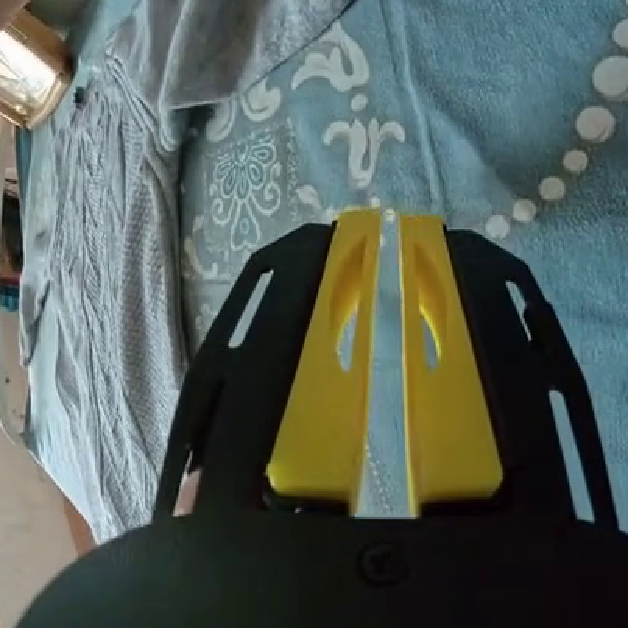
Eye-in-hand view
### Checking: how far is the spot at pixel (151, 437) from my camera right now? [centimeters] Round it. Tell me briefly.
The spot at pixel (151, 437) sits about 51 centimetres away.

### Checking: how far is the spot at pixel (510, 100) from my camera right now? [centimeters] Round it. Tell me briefly.
The spot at pixel (510, 100) sits about 20 centimetres away.

### Checking: how far is the spot at pixel (352, 580) from my camera right now? [centimeters] Round it. Tell me briefly.
The spot at pixel (352, 580) sits about 5 centimetres away.

### Checking: how far is the spot at pixel (159, 563) from my camera right now? [centimeters] Round it. Tell me briefly.
The spot at pixel (159, 563) sits about 5 centimetres away.

### Checking: how far is the spot at pixel (159, 278) from my camera right now? [centimeters] Round it. Tell me briefly.
The spot at pixel (159, 278) sits about 45 centimetres away.

### Checking: how far is the spot at pixel (147, 362) from my camera right now? [centimeters] Round it. Tell me briefly.
The spot at pixel (147, 362) sits about 50 centimetres away.

### Measure how far the spot at pixel (352, 580) and the spot at pixel (510, 100) are from each other. [centimeters] Round it. Tell me briefly.
About 23 centimetres.

